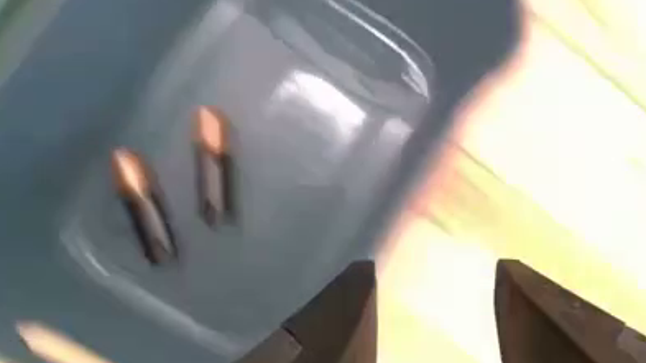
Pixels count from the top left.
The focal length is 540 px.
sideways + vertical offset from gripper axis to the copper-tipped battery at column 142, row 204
left by 118 mm, down by 32 mm

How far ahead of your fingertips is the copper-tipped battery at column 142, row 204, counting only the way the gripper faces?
~127 mm

